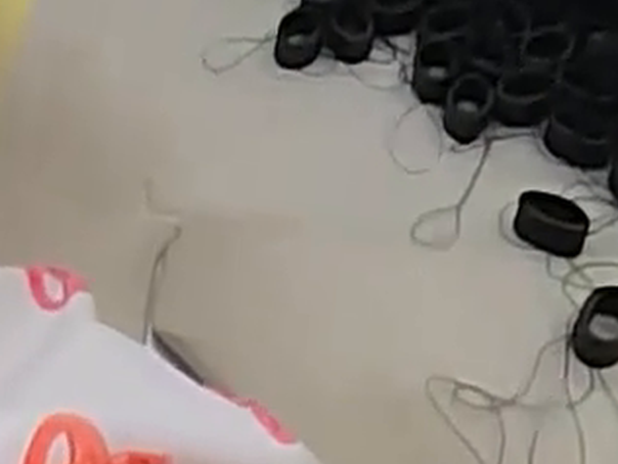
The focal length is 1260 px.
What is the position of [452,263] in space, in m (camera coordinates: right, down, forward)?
(0.038, 0.008, 0.338)

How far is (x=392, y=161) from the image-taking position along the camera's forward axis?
35.4cm

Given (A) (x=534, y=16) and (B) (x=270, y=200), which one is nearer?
(B) (x=270, y=200)

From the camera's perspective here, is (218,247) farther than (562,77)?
No

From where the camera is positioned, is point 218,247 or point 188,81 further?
point 188,81

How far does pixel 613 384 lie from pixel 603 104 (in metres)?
0.101

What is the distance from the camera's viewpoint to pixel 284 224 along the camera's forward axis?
0.342 metres

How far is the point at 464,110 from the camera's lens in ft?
1.249

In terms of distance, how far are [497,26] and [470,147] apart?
0.160ft

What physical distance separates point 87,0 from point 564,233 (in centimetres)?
16.5

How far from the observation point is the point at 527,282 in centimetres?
33.2

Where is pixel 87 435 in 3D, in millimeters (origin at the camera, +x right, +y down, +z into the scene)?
(-37, 34, 212)

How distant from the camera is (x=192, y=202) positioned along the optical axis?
0.348m

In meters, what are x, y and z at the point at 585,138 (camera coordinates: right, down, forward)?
(0.082, -0.028, 0.375)

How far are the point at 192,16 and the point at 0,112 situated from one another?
66mm

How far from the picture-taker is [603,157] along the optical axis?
375mm

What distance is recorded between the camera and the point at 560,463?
0.297m

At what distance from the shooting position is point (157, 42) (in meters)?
0.383

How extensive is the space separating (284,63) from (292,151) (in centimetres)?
3.8

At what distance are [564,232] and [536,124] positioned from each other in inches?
1.95

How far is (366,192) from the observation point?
35.0 centimetres
